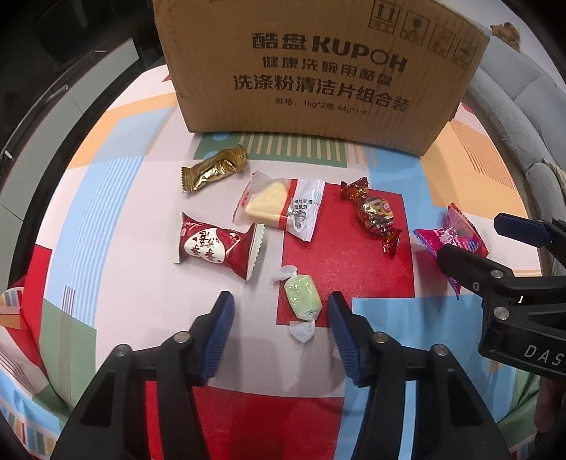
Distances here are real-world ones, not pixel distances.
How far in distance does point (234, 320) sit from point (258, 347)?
0.073 ft

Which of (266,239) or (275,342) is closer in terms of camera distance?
(275,342)

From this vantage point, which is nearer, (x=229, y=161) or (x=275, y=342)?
(x=275, y=342)

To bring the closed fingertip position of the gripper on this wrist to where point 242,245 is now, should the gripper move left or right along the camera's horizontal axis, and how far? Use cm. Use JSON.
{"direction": "left", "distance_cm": 2.2}

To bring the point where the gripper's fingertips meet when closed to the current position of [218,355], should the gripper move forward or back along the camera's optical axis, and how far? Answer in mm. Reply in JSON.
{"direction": "back", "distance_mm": 49}

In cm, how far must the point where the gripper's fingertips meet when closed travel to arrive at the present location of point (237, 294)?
2.6

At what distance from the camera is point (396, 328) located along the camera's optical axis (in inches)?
4.82

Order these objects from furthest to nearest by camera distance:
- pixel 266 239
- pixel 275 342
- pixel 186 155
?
pixel 186 155 → pixel 266 239 → pixel 275 342

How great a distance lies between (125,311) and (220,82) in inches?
7.15

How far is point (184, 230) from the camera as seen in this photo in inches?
5.01

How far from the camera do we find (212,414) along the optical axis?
0.331ft

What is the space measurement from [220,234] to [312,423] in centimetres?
13.3

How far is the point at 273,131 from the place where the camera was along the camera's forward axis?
174mm

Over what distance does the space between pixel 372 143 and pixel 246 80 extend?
121 millimetres

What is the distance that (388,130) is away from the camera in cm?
15.3

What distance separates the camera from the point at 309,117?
6.10 inches

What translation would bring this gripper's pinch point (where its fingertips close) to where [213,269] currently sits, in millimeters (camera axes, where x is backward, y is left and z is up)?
(-6, 44, 16)

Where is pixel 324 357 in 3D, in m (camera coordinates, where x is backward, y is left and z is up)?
(-0.117, -0.027, -0.071)

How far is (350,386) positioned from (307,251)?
94 mm

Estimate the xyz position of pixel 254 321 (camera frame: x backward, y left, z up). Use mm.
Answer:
(-125, 16, -49)

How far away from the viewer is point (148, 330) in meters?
0.120

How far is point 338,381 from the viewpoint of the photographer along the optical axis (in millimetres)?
111

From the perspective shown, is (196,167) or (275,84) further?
(196,167)

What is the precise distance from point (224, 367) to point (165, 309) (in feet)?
0.178

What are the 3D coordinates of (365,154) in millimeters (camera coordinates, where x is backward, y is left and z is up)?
(-175, -77, 77)

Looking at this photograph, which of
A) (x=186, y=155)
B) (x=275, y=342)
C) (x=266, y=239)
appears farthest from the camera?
(x=186, y=155)

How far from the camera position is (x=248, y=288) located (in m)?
0.133
